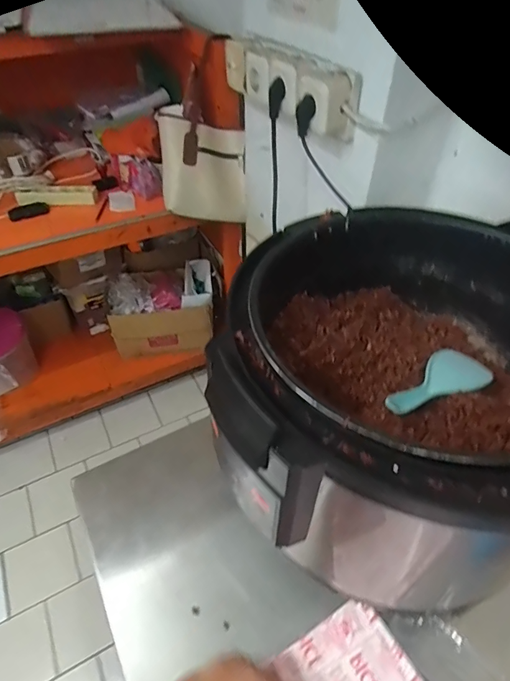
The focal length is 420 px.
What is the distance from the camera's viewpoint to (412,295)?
1.969 ft

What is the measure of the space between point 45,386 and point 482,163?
1.355m

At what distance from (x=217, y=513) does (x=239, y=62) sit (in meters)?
0.697

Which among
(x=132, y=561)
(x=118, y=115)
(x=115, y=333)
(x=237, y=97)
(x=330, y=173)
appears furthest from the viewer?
(x=115, y=333)

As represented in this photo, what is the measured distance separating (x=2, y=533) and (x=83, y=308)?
0.749 metres

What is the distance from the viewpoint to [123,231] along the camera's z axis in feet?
3.421

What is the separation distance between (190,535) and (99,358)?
1.078 metres

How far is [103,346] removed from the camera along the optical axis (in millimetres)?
1618

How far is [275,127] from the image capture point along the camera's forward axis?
65.5 centimetres

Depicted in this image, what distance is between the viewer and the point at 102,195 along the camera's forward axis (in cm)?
107.0

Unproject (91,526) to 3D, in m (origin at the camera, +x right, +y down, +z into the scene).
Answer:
(-0.227, 0.259, 0.587)

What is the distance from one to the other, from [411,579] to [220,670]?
230mm

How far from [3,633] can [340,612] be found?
1058 mm

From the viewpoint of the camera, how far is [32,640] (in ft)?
3.648

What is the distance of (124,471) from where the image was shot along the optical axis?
2.050ft

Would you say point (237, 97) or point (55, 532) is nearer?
point (237, 97)

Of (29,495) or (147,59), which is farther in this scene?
(29,495)

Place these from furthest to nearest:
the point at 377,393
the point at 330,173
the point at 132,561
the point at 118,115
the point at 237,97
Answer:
1. the point at 118,115
2. the point at 237,97
3. the point at 330,173
4. the point at 132,561
5. the point at 377,393

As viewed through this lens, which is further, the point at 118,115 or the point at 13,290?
the point at 13,290

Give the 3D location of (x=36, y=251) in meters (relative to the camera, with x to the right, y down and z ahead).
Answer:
(-0.525, -0.213, 1.013)

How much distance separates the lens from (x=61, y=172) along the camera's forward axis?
1.067m

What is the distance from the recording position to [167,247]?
150.7cm

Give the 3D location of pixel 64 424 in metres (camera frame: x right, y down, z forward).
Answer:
(-0.676, 0.300, 1.501)
